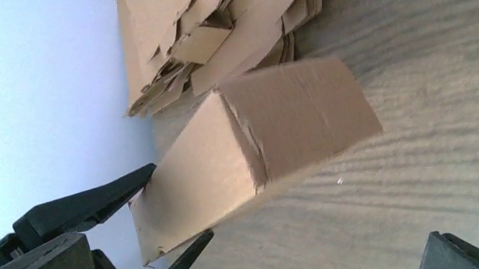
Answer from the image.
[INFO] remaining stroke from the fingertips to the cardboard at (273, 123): 72 millimetres
